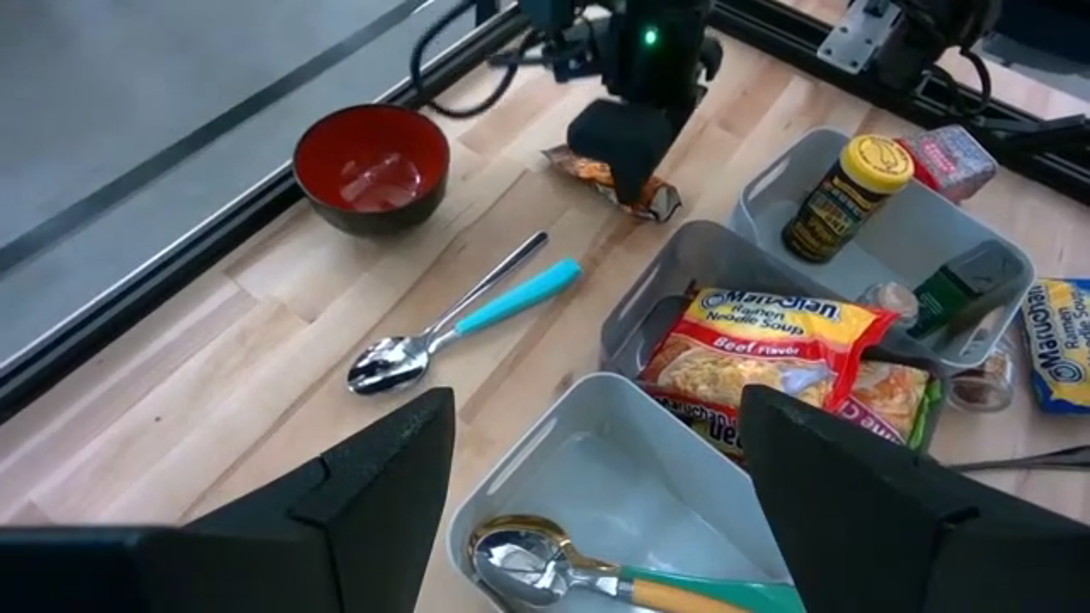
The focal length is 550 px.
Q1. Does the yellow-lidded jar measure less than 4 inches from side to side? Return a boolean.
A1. True

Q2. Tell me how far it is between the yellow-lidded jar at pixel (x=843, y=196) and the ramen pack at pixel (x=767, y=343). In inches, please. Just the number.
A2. 6.0

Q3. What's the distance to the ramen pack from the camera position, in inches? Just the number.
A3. 13.7

